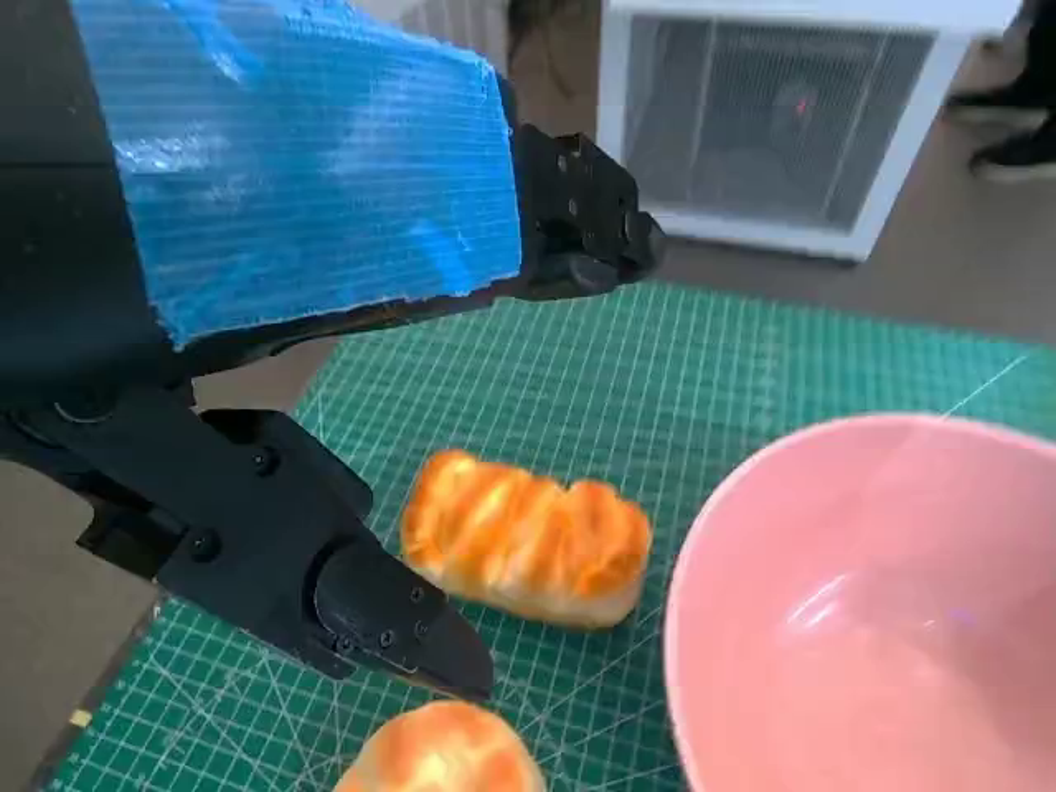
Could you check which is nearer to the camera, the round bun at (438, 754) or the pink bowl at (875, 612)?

Depth-wise, of the round bun at (438, 754) and the pink bowl at (875, 612), the nearer is the round bun.

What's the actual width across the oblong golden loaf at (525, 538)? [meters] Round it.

From the image, the width of the oblong golden loaf at (525, 538) is estimated at 0.06 meters.

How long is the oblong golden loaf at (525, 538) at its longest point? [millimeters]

Taking its longest dimension, the oblong golden loaf at (525, 538) measures about 108 millimeters.

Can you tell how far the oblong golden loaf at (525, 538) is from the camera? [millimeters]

The oblong golden loaf at (525, 538) sits 272 millimeters from the camera.

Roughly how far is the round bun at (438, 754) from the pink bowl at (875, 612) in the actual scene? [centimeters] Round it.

The direct distance between the round bun at (438, 754) and the pink bowl at (875, 612) works out to 19 centimeters.

